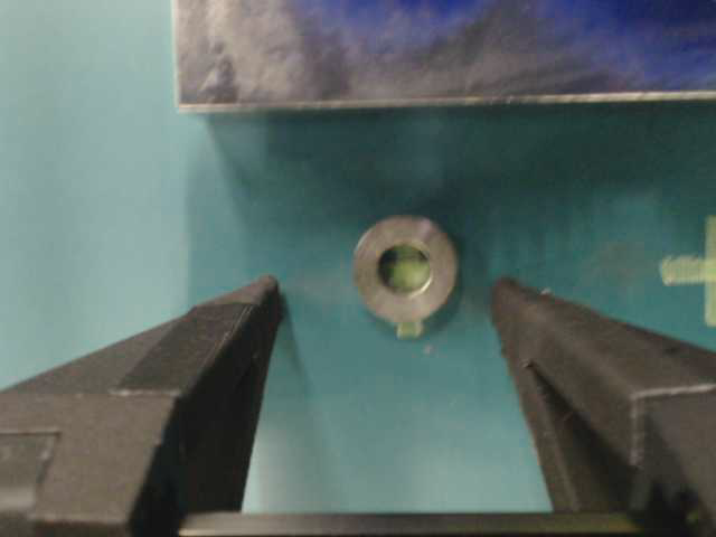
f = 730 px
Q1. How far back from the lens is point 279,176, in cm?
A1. About 16 cm.

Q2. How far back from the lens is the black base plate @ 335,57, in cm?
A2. About 14 cm.

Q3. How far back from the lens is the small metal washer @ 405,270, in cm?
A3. About 16 cm.

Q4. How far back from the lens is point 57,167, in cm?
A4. About 16 cm.

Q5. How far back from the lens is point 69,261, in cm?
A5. About 16 cm.

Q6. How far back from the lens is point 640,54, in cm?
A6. About 14 cm.

